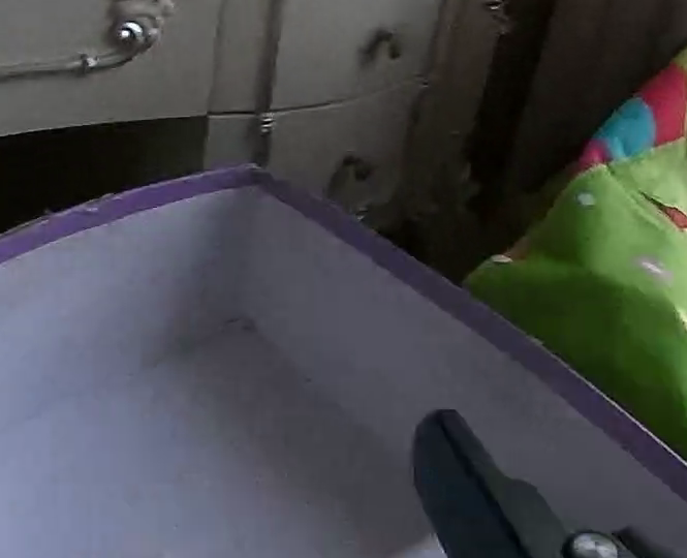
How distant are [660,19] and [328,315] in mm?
459

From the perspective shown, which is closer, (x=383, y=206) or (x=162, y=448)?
(x=162, y=448)

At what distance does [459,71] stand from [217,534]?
0.481m

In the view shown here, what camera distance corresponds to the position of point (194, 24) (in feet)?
1.202

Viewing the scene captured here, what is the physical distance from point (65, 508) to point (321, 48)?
1.121 ft

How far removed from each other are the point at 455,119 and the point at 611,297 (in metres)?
0.378

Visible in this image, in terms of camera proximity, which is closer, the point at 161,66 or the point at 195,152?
the point at 161,66

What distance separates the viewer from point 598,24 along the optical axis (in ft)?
1.860

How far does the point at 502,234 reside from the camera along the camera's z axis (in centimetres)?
69.0

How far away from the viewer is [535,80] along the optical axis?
0.627 metres

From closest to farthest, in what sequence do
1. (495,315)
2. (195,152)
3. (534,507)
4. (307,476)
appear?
(534,507)
(495,315)
(307,476)
(195,152)

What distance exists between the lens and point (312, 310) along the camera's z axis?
1.187 feet

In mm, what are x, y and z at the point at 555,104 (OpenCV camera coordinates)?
(227, -173, 622)

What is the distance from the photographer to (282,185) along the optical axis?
0.346 m

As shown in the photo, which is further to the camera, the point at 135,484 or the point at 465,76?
the point at 465,76

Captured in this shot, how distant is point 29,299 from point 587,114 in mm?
554

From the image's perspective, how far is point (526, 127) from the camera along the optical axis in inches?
25.50

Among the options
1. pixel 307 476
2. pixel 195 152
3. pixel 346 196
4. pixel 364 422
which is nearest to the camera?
pixel 307 476

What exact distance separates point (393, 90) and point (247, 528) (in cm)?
37.2

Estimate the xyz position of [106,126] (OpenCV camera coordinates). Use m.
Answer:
(-0.166, -0.109, 0.421)

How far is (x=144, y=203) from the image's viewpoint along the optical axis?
29.6cm

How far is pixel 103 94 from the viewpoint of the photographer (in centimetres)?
36.2

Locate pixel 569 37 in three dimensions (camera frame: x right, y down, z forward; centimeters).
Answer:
(23.9, -23.3, 58.5)
